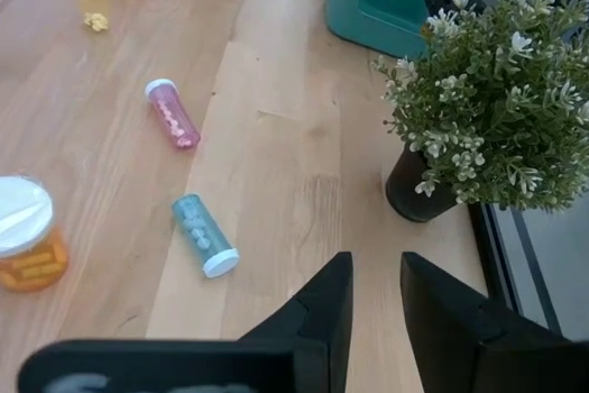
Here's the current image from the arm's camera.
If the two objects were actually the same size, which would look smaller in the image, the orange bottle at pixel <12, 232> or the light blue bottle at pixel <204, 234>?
The light blue bottle
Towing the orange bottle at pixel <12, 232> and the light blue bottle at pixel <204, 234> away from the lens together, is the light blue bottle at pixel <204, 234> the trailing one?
No
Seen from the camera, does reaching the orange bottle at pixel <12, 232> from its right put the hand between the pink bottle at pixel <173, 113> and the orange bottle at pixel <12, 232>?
Yes
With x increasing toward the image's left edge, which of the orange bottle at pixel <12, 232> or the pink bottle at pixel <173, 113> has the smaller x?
The pink bottle
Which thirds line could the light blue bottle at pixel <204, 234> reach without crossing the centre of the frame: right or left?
Left
